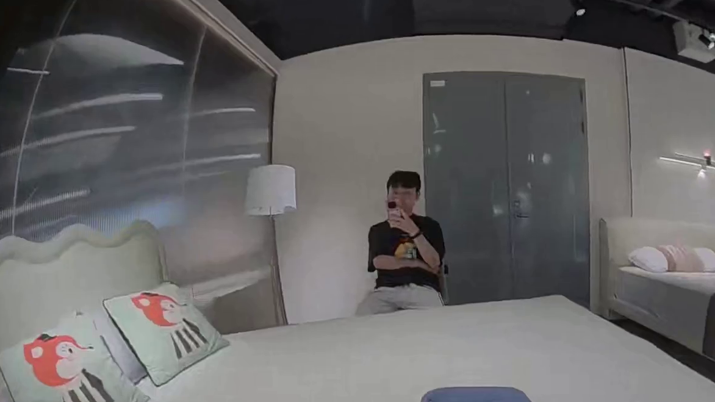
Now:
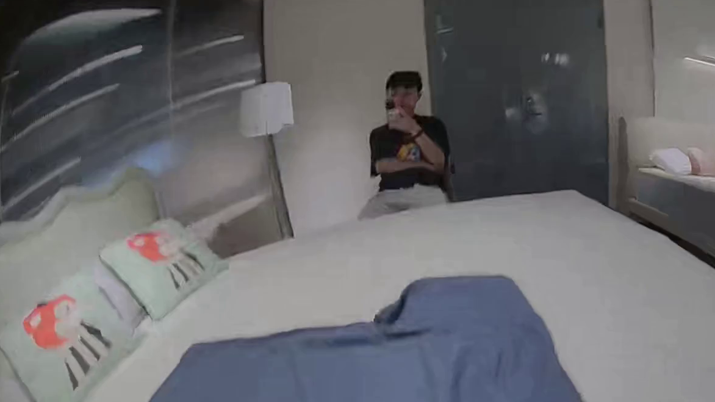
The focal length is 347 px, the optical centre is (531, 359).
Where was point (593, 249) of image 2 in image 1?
[588, 359]
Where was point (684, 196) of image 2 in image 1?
[663, 294]
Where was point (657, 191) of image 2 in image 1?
[637, 290]
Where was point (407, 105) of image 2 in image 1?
[406, 205]
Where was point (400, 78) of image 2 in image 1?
[400, 178]
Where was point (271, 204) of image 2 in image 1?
[268, 283]
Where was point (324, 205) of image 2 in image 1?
[319, 292]
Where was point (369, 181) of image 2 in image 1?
[365, 275]
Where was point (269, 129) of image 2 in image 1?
[272, 210]
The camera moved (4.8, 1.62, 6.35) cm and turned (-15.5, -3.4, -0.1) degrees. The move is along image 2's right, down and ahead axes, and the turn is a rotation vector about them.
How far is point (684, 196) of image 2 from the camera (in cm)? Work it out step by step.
In image 1: (663, 294)
Lens distortion: too large to triangulate
Depth ≈ 192.0 cm
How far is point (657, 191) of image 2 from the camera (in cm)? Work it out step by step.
In image 1: (637, 290)
Lens distortion: too large to triangulate
Depth ≈ 224.9 cm
